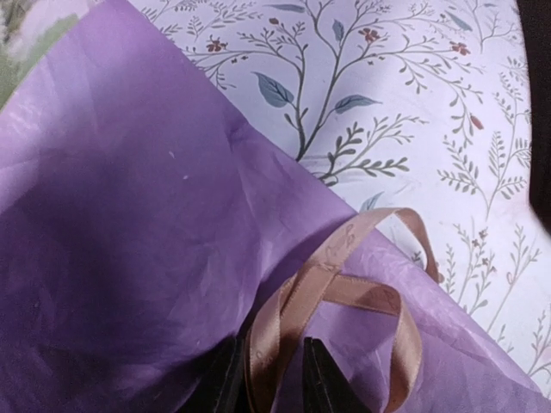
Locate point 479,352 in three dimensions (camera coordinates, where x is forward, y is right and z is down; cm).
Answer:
(7.6, 7.2, 5.2)

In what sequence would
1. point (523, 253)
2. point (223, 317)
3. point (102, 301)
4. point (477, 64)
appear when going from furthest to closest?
point (477, 64), point (523, 253), point (223, 317), point (102, 301)

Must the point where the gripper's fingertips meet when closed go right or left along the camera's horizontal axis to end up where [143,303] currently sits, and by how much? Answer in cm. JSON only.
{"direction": "left", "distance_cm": 3.4}

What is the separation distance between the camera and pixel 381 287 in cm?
9.4

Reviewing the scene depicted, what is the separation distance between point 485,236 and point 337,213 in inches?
3.02

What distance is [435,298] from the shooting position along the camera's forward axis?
90 millimetres

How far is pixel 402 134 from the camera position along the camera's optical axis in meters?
0.14

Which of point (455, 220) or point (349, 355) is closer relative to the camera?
point (349, 355)

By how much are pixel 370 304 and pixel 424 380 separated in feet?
0.11

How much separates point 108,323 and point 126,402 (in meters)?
0.03

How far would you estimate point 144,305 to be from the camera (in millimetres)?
67

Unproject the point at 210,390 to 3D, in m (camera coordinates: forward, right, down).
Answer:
(0.062, -0.016, 0.047)

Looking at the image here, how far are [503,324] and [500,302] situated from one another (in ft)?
0.04

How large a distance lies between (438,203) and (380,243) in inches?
1.77

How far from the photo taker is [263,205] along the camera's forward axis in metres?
0.12

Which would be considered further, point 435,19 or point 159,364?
point 435,19

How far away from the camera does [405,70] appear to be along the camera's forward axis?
0.16 meters

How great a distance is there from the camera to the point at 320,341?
86 millimetres

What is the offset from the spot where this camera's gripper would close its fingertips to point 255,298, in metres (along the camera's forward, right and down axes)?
(0.007, -0.007, -0.017)

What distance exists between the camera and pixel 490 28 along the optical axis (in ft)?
0.62

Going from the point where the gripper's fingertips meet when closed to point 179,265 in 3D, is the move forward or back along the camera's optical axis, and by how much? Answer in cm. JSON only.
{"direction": "back", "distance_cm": 1.8}

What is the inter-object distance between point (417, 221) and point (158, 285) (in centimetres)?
10.6

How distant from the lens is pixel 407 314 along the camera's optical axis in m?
0.09

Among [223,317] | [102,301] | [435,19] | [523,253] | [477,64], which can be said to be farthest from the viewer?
[435,19]

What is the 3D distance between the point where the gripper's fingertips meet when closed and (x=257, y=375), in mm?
11

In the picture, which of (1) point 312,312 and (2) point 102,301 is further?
(1) point 312,312

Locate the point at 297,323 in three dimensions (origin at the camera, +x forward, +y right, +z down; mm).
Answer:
(94, 8, 41)
